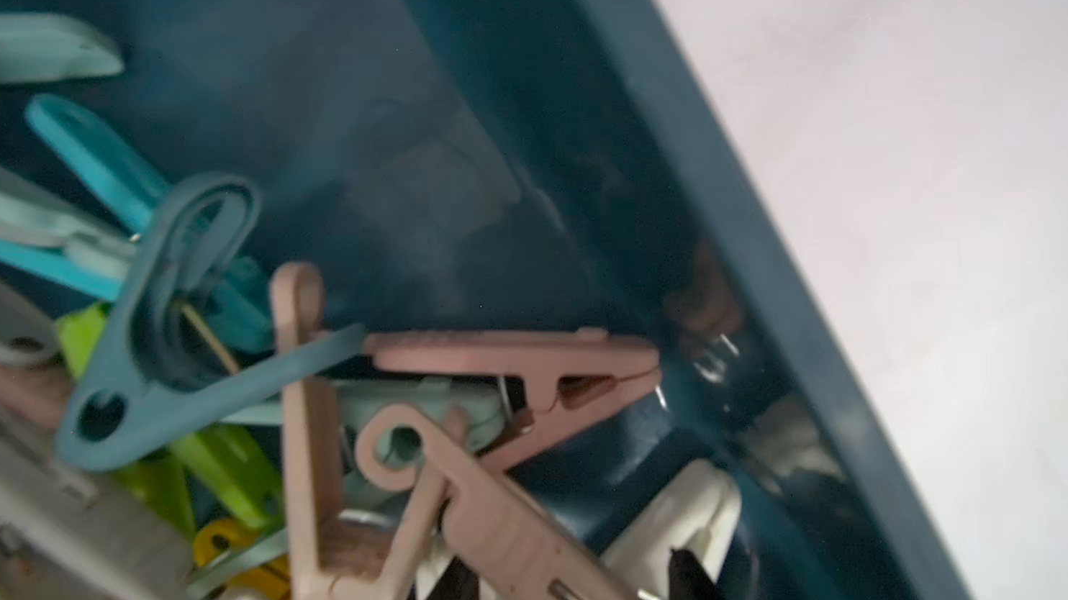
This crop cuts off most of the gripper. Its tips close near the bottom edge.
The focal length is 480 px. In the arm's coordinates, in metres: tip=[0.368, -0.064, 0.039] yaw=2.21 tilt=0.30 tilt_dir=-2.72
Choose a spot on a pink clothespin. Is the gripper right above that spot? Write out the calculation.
Pink clothespin: pixel (540, 550)
Where the gripper would land: (576, 582)
Error right in the picture ≈ -0.007 m
Error up in the picture ≈ 0.010 m
Picture right, in the arm's axes = (cos(yaw), sin(yaw)) = (cos(2.21), sin(2.21)) = (-0.597, 0.803)
Picture up, in the arm's axes = (-sin(yaw), cos(yaw)) = (-0.803, -0.597)
Move = error right × picture right + error up × picture up = -0.007 × (-0.597, 0.803) + 0.010 × (-0.803, -0.597) = (-0.004, -0.012) m
Target = tip + move = (0.368, -0.064) + (-0.004, -0.012) = (0.364, -0.076) m
Length of the move = √((-0.004)² + (-0.012)²) = 0.013 m
Lined up (within 0.02 m)? 0.013 < 0.02, so yes
